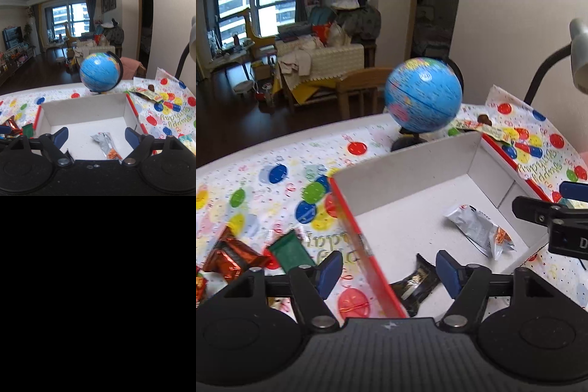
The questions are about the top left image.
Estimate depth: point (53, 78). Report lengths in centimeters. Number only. 223.9
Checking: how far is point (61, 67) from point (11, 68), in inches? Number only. 61.5
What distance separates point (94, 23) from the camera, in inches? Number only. 151.8
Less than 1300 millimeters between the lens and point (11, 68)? No
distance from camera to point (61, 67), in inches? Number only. 105.3
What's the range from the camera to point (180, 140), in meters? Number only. 0.239
